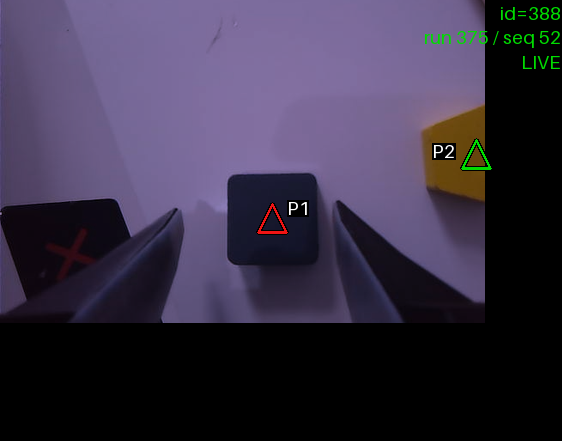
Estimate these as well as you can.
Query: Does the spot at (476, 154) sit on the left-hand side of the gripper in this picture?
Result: no
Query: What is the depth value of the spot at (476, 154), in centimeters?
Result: 13 cm
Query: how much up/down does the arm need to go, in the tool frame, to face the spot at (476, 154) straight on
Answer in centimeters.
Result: up by 2 cm
